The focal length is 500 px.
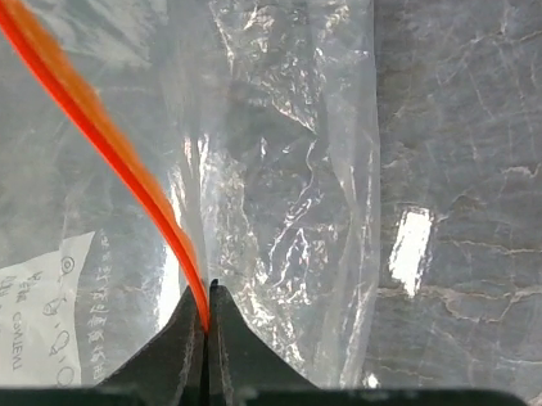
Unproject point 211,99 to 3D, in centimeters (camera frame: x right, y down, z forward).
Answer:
(-3.5, -6.0, 29.1)

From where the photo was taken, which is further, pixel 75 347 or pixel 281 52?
pixel 75 347

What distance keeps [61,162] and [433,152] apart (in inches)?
8.84

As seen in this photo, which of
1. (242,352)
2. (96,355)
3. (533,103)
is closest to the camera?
(242,352)

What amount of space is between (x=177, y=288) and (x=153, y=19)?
0.162 meters

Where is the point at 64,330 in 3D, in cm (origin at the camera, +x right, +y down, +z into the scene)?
(-14.0, 8.7, 32.4)

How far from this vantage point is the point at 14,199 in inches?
12.76

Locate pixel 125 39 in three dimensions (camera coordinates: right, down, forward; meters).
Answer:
(-0.088, -0.099, 0.299)

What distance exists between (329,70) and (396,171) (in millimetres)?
66

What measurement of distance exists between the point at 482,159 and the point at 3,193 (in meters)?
0.296

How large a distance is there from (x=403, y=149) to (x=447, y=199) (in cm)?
3.5

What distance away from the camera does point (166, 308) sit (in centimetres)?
30.9

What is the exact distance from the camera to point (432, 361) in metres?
0.281

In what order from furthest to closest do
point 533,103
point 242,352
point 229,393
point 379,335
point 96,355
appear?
point 96,355
point 379,335
point 533,103
point 242,352
point 229,393

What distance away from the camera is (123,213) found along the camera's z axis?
1.016 feet

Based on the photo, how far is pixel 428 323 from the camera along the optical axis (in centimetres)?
28.0

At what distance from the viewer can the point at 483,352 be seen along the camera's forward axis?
27.6cm

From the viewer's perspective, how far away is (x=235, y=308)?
0.121m

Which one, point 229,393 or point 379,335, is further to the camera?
point 379,335

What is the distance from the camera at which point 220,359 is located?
0.090 metres

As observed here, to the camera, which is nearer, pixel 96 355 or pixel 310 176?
pixel 310 176

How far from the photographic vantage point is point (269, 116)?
288 millimetres

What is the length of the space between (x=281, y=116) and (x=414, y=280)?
11.6cm
